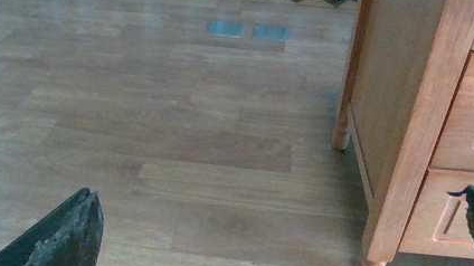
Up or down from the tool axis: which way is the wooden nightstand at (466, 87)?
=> Down
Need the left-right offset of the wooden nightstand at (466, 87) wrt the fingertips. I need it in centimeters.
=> 22.7 cm to the right
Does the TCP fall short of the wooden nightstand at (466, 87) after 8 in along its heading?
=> Yes
